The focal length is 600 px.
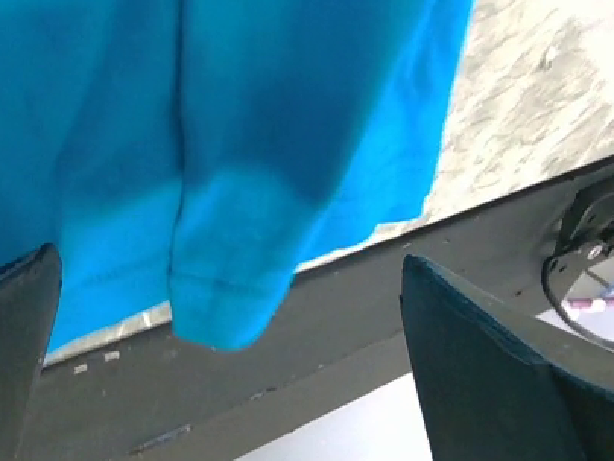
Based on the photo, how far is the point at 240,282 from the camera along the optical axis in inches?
7.20

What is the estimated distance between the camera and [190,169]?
15.9 centimetres

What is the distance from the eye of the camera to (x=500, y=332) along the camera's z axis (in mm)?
98

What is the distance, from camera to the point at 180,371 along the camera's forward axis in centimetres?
23.1

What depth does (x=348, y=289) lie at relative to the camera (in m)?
0.26

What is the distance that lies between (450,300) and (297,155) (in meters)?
0.07

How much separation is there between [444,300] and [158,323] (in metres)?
0.12

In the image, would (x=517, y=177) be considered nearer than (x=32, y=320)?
No

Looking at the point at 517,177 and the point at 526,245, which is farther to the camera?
the point at 526,245

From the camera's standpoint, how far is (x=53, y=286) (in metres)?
0.14

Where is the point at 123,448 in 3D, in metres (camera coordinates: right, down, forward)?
(-0.075, 0.088, 0.240)

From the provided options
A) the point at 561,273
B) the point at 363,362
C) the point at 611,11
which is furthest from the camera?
the point at 561,273

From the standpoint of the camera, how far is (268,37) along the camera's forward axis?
139 mm

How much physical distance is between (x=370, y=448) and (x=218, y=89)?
0.34 metres

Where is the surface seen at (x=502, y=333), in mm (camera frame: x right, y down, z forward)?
(30, 16, 97)

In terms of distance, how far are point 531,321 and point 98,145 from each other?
0.339 feet

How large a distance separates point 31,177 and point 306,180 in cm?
7.3

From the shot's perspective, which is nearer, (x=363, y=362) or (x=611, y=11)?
(x=611, y=11)

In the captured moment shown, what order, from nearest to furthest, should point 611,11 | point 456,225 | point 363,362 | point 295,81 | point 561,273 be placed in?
1. point 295,81
2. point 611,11
3. point 456,225
4. point 363,362
5. point 561,273

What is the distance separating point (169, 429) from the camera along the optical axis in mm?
251

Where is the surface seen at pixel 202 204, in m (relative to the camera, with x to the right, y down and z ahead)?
(-0.030, -0.007, 0.168)

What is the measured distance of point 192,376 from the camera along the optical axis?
0.24 m

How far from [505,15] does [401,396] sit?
9.85 inches
